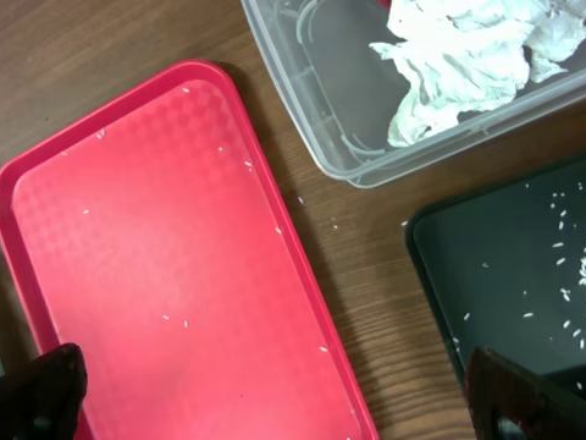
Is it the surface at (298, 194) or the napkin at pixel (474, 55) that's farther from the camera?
surface at (298, 194)
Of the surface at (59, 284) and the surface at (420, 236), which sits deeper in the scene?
surface at (59, 284)
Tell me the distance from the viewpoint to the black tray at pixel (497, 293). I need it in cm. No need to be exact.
32
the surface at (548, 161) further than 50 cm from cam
No
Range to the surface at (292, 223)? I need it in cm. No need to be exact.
34
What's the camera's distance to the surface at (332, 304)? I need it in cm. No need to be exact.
35
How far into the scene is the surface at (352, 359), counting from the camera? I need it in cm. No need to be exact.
35
